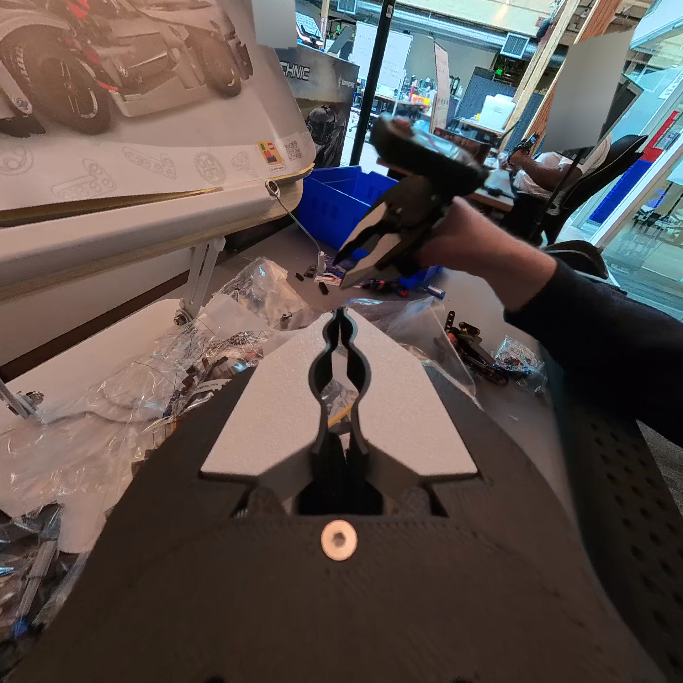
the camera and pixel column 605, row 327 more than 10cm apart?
Yes
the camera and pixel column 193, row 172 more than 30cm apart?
No
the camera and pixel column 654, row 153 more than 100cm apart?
Yes
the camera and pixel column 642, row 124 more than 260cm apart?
Yes
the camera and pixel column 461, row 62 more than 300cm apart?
Yes
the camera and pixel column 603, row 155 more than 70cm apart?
Yes
